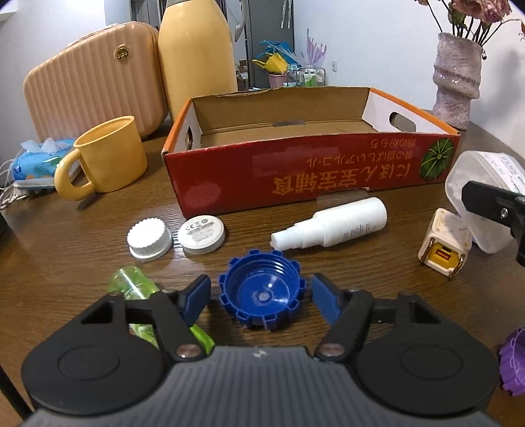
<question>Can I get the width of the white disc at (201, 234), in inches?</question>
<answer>1.6 in</answer>
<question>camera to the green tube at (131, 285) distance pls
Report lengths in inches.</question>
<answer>5.4 in</answer>
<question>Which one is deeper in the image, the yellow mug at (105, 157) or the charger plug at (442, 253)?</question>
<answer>the yellow mug</answer>
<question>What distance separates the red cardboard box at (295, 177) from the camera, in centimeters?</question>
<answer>21.7 cm</answer>
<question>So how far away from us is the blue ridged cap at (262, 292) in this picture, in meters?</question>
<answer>0.154 m</answer>
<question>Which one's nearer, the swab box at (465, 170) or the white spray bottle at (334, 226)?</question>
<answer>the swab box</answer>
